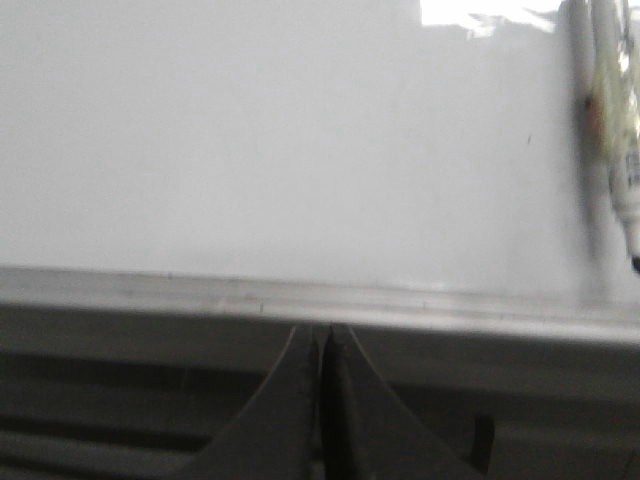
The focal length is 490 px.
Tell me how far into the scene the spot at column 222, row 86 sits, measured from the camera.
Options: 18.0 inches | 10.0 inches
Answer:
10.0 inches
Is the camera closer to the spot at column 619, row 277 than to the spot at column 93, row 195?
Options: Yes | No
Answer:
Yes
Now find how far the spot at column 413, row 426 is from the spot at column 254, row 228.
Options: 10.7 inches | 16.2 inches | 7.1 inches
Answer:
7.1 inches
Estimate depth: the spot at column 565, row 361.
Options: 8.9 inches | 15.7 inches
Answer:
8.9 inches
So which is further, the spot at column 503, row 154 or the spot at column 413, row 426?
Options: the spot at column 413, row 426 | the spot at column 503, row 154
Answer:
the spot at column 503, row 154
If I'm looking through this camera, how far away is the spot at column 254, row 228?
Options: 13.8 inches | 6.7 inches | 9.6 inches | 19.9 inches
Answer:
9.6 inches
